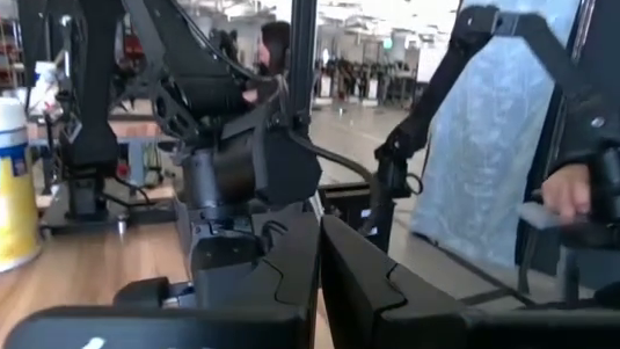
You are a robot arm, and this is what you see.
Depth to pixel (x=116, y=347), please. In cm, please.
The camera is 3.4 centimetres from pixel (x=116, y=347).
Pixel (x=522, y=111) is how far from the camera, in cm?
215.0 centimetres from the camera.
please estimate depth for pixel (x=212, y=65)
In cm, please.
Approximately 33.9 centimetres.
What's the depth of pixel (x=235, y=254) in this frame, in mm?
Estimated at 292 millimetres.
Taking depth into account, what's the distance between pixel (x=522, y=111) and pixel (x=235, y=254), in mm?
Somewhere around 2275 millimetres.
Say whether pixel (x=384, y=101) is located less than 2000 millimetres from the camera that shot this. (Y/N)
N
